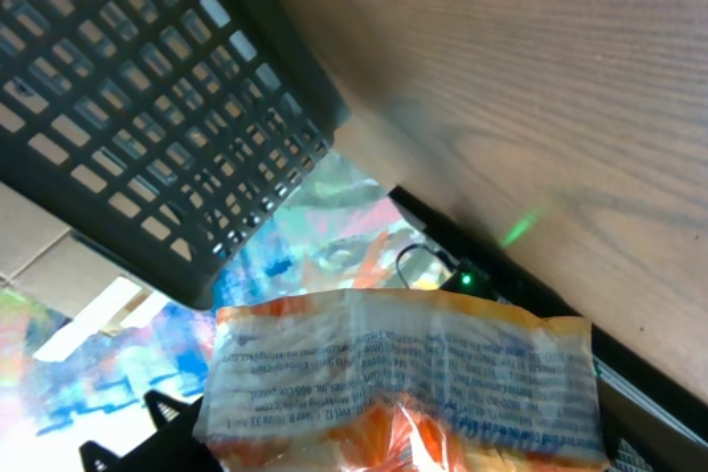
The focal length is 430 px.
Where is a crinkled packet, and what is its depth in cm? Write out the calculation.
Pixel: (392, 382)
Edges: (208, 382), (594, 382)
Span in the image = 594 - 208 = 386 px
Real span ≈ 6.7 cm
Depth = focal length · real span / span in the image = 430 · 6.7 / 386 = 7.5 cm
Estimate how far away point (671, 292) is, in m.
0.213
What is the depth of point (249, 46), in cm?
40.1
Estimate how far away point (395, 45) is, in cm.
26.3
